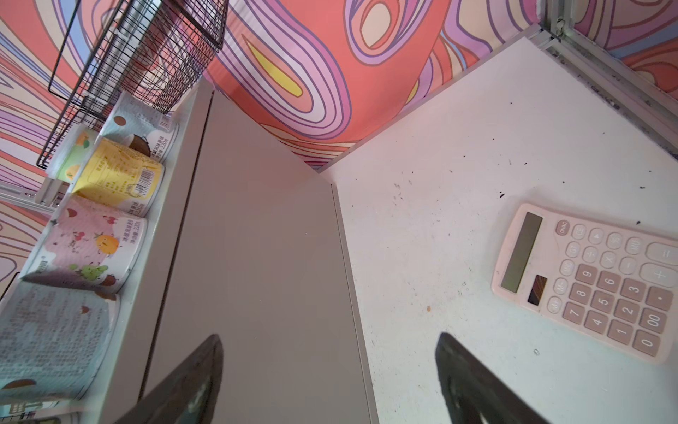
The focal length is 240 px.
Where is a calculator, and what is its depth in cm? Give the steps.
Pixel: (592, 272)
Opposite edges: (577, 330), (605, 223)
Apparent size = sqrt((605 - 577)^2 + (330 - 223)^2) = 111 px
True size ≈ 11.8 cm
Distance from the camera = focal length * true size / apparent size = 240 * 11.8 / 111 = 25.5 cm
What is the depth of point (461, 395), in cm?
7.8
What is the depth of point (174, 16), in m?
0.405
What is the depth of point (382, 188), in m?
0.512
